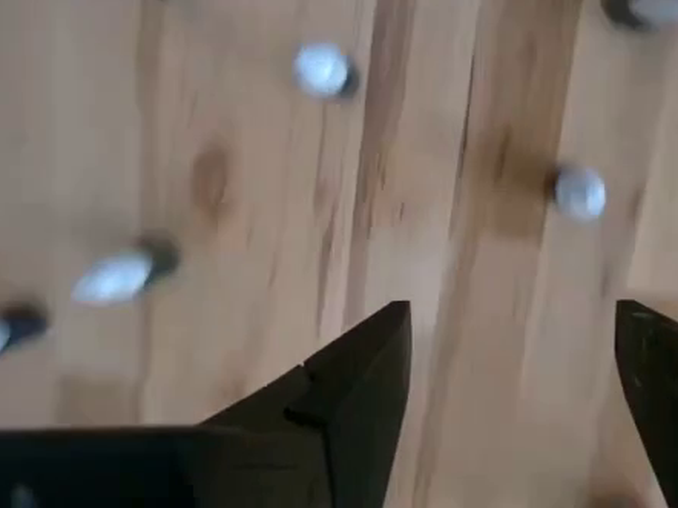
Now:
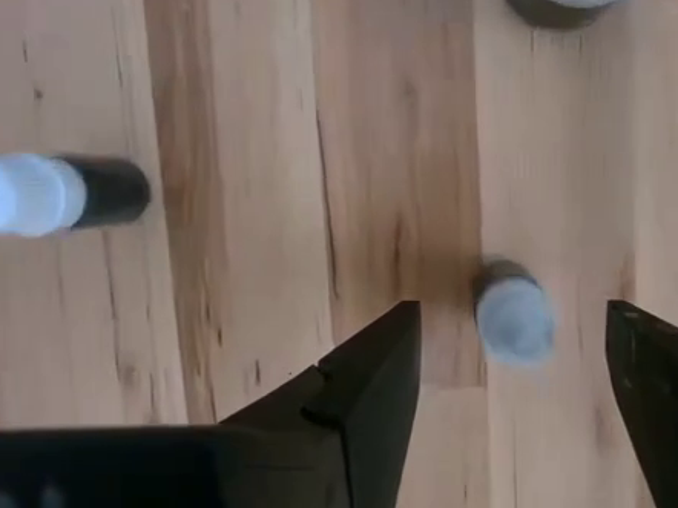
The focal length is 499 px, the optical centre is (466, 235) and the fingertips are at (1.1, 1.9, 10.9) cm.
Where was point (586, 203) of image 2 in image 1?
[626, 139]
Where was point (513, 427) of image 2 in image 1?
[552, 271]
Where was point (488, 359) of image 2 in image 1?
[547, 224]
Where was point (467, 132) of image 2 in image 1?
[562, 82]
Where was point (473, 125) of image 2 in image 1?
[566, 78]
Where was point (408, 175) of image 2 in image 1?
[520, 105]
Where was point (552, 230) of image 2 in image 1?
[602, 152]
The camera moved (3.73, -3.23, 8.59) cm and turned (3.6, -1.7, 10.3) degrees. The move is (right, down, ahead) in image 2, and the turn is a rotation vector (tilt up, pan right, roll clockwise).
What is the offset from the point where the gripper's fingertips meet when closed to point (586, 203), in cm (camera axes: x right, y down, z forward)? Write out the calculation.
Same point in image 1: (626, 139)
Lens distortion: small
With the camera's turn undone = (626, 139) rotated by (-3.6, 1.7, -10.3) degrees = (623, 142)
Shift in y = 142 - 203 = -61 px
Pixels from centre = 142 - 235 = -93 px
Depth = (focal length · move down - pixels from centre · move ahead) / shift = (499 · (-3.23) - (-93) · 8.59) / (-61) = (-1611.77 - (-798.87)) / (-61) = -812.9 / (-61) = 13.3 cm
Right of the camera = (x - centre x) · depth / focal length = (586 - 466) · 13.3 / 499 = 3.2 cm
Down from the camera = (y - centre y) · depth / focal length = (203 - 235) · 13.3 / 499 = -0.9 cm
From the fingertips = (right, down, depth) - fingertips = (3.2, -0.9, 13.3) - (1.1, 1.9, 10.9) = (2.1, -2.8, 2.4) cm
Between the fingers? no
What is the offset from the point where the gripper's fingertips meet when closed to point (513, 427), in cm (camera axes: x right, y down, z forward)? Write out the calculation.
Same point in image 1: (552, 271)
Lens distortion: small
With the camera's turn undone = (552, 271) rotated by (-3.6, 1.7, -10.3) degrees = (576, 285)
Shift in y = 285 - 427 = -142 px
Pixels from centre = 285 - 235 = 50 px
Depth = (focal length · move down - pixels from centre · move ahead) / shift = (499 · (-3.23) - 50 · 8.59) / (-142) = (-1611.77 - 429.5) / (-142) = -2041.27 / (-142) = 14.4 cm
Right of the camera = (x - centre x) · depth / focal length = (513 - 466) · 14.4 / 499 = 1.4 cm
Down from the camera = (y - centre y) · depth / focal length = (427 - 235) · 14.4 / 499 = 5.5 cm
From the fingertips = (right, down, depth) - fingertips = (1.4, 5.5, 14.4) - (1.1, 1.9, 10.9) = (0.3, 3.6, 3.5) cm
Between the fingers? no
